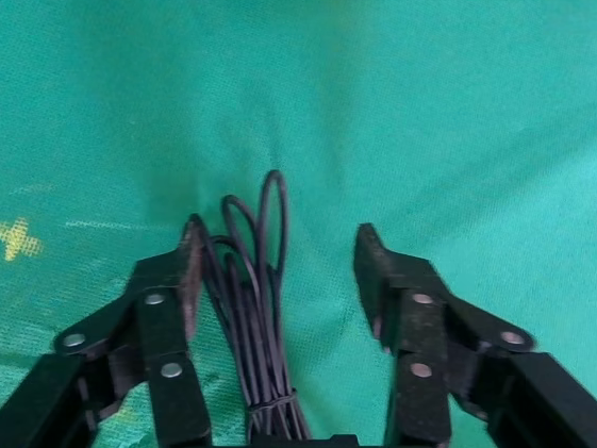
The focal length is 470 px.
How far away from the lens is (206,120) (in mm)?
196

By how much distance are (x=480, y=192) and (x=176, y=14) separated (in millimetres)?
169

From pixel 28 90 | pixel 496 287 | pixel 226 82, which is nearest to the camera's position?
pixel 28 90

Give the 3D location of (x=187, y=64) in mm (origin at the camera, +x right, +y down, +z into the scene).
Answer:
(-48, -68, 195)

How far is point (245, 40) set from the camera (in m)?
0.21

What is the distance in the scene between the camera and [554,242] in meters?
0.26

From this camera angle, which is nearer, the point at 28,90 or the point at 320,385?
the point at 28,90

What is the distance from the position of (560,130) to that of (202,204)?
206 mm

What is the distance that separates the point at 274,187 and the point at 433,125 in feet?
0.30

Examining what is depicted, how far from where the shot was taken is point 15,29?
0.17 m

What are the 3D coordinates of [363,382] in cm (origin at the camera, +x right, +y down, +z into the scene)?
(2.9, 7.2, 21.3)

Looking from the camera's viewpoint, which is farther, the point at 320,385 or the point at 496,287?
the point at 496,287

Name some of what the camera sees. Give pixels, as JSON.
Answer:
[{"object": "thin coiled cord", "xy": [253, 287]}]

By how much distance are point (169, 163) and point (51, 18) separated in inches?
2.85

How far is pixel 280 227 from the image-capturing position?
20.3 centimetres

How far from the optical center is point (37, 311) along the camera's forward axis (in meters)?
0.16

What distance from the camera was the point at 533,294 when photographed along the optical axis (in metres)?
0.25

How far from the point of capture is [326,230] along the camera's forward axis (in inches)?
8.31
